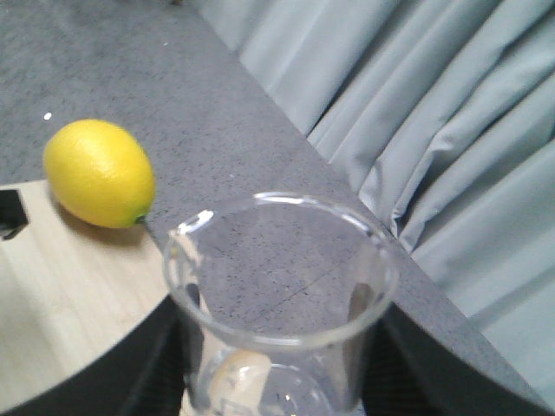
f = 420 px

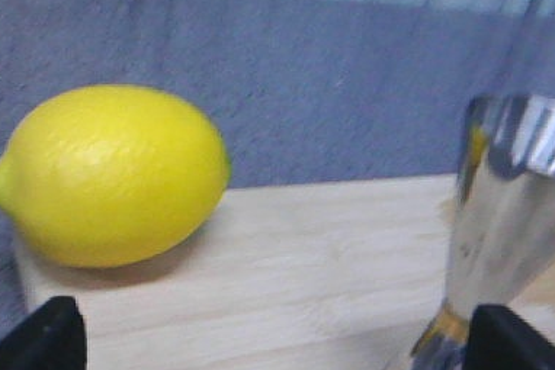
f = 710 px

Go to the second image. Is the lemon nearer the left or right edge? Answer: Left
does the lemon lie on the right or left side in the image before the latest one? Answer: Left
